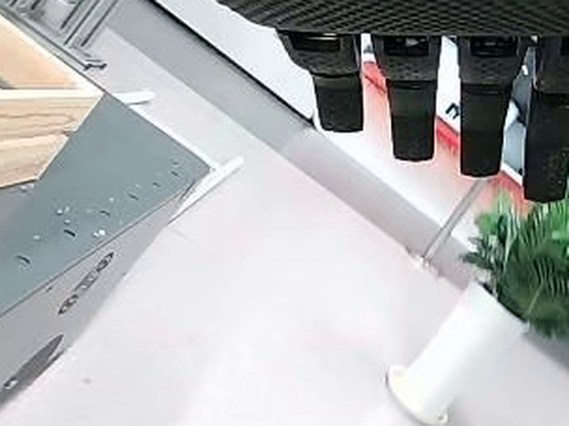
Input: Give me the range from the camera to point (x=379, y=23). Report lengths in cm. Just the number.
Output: 8.4
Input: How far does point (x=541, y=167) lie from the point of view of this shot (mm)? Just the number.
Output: 163
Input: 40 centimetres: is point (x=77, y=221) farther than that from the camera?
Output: Yes.
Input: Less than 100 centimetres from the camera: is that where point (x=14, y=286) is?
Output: Yes.
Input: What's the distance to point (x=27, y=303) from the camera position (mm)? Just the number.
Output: 596
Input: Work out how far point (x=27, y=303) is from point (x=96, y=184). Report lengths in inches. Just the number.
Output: 11.0
